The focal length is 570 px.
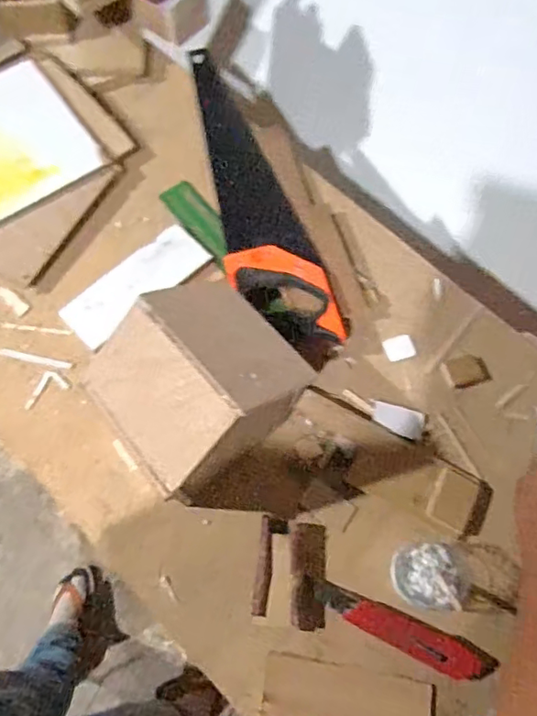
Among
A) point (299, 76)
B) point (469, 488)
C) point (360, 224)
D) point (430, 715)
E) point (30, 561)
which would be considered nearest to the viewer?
point (430, 715)

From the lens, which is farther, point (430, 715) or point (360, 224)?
point (360, 224)

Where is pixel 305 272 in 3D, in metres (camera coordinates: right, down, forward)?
(0.046, -0.106, 0.707)

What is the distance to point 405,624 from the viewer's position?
0.582m

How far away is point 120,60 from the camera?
32.39 inches

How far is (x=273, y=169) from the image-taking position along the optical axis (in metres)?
0.761

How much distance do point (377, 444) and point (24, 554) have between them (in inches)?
41.59

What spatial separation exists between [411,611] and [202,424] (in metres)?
0.303

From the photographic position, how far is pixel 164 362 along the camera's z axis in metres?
0.499

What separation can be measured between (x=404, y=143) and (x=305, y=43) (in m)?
0.271

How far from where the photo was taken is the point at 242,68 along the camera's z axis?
116.9 cm

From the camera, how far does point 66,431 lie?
2.076 ft

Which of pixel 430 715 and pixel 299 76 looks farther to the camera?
pixel 299 76

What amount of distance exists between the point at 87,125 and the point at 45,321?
26.9 cm

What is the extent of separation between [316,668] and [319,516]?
0.484 ft

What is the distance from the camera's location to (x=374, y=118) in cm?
109.7

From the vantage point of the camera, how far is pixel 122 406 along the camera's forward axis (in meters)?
0.537

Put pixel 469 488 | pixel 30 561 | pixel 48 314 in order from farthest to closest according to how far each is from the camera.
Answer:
pixel 30 561 > pixel 48 314 > pixel 469 488

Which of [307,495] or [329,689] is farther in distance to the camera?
[307,495]

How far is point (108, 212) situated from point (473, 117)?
70.1cm

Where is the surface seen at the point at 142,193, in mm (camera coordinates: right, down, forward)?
(-170, -222, 763)

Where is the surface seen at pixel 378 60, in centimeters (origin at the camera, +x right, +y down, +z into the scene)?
(20.2, -55.0, 105.2)

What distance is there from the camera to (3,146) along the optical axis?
70.6cm
